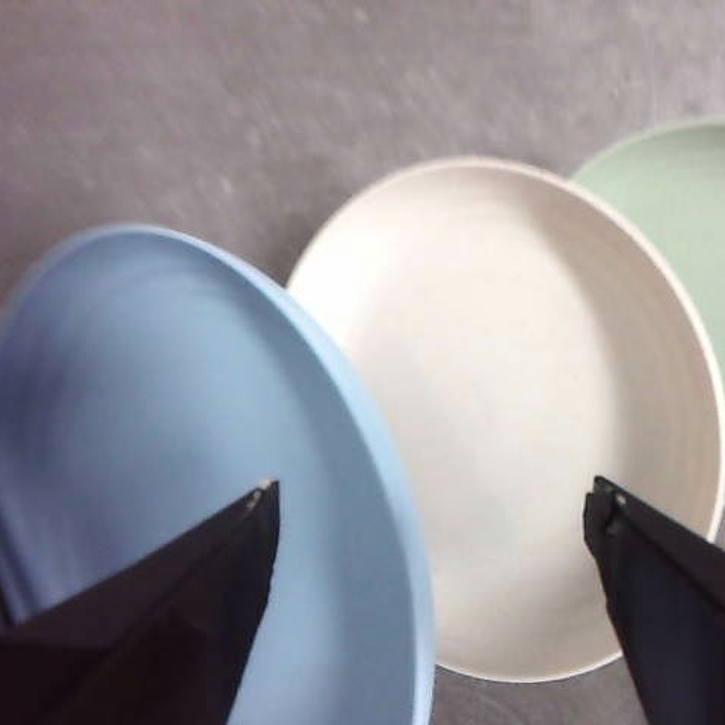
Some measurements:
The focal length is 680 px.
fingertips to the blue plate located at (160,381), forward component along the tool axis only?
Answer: approx. 10.2 cm
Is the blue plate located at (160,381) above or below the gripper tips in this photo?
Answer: above
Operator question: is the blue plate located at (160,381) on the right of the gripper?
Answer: no
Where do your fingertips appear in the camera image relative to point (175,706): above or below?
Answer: above
